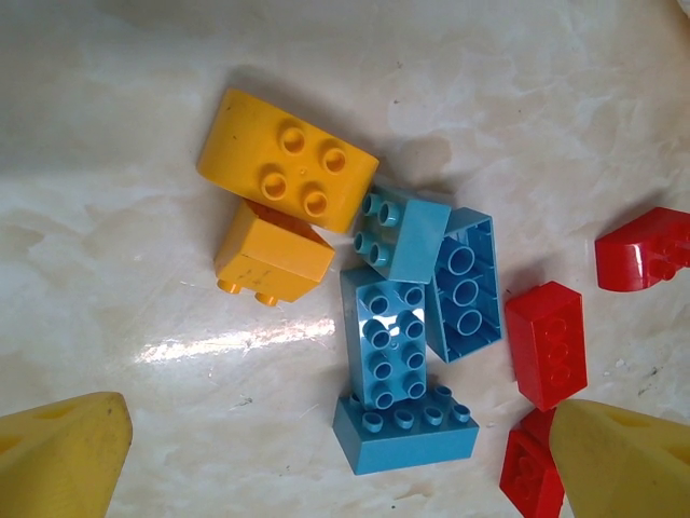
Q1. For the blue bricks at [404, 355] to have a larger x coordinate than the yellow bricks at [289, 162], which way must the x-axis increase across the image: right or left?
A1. right

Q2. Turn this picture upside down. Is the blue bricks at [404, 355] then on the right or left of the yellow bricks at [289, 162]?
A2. left

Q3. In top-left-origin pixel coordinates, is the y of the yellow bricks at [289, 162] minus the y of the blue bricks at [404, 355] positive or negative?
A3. negative

